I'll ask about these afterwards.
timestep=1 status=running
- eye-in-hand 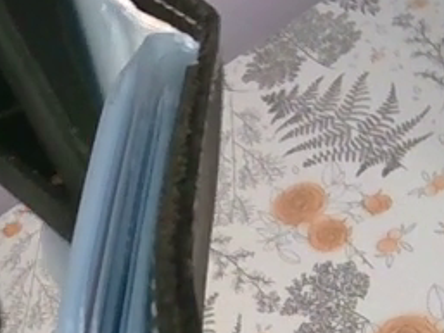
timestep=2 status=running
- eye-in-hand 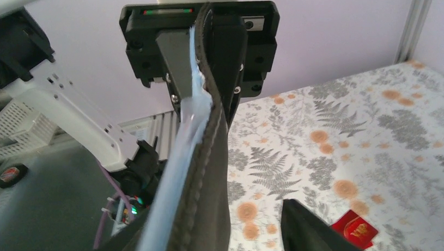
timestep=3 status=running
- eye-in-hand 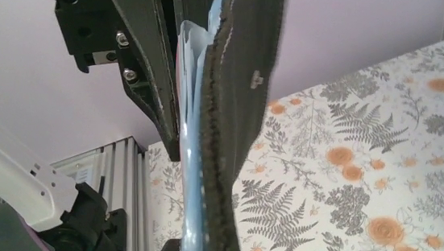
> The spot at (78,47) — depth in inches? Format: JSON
{"value_in": 6.8}
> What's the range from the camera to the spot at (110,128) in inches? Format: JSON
{"value_in": 29.5}
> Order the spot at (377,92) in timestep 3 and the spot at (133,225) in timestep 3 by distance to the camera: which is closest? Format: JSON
{"value": "spot at (133,225) in timestep 3"}
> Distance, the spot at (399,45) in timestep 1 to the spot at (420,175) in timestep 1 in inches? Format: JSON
{"value_in": 5.8}
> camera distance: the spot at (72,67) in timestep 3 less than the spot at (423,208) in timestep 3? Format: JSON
{"value": false}
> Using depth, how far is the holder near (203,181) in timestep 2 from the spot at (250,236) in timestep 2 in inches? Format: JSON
{"value_in": 16.5}
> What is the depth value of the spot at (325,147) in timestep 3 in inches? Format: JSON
{"value_in": 23.4}
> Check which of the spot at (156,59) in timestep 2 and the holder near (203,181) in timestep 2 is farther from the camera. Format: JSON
{"value": "spot at (156,59) in timestep 2"}
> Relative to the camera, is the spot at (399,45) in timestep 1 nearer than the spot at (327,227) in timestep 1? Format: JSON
{"value": false}
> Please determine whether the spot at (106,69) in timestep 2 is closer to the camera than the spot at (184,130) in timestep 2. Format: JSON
{"value": false}
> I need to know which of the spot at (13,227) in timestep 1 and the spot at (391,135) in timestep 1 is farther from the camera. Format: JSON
{"value": "spot at (13,227) in timestep 1"}
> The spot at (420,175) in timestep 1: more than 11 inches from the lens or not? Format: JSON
{"value": true}
